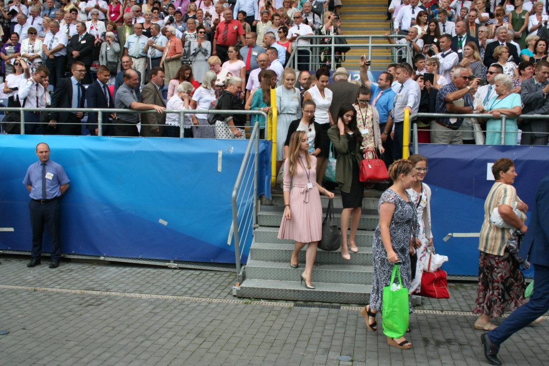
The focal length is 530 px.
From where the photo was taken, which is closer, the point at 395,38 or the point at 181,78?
the point at 181,78

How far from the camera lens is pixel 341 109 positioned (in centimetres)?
699

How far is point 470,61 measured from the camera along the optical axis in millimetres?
10039

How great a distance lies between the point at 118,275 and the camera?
7.85 metres

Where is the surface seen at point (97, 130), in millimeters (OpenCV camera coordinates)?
(-3148, -932, 9383)

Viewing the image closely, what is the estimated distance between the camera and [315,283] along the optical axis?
6.79 m

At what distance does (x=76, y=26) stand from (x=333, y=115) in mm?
8561

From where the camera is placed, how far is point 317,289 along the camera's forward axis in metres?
6.59

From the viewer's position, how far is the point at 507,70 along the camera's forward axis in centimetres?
983

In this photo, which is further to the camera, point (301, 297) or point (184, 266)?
point (184, 266)

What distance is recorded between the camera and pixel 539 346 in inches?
211

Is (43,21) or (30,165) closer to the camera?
(30,165)

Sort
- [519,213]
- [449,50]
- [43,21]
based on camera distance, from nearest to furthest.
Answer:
[519,213]
[449,50]
[43,21]

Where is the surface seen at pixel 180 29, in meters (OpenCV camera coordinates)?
(-2.48, -4.07, 13.94)

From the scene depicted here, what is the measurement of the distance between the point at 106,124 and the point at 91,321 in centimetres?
346

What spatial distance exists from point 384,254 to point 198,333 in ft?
7.12

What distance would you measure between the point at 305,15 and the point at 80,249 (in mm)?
8104

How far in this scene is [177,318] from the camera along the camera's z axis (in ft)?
20.1

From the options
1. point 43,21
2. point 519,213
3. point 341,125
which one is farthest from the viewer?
point 43,21

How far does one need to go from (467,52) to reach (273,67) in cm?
376

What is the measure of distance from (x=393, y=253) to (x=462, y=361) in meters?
1.20

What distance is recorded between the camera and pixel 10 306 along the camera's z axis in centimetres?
654

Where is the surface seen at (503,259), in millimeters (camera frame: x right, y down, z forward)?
(2475, 827, 5699)
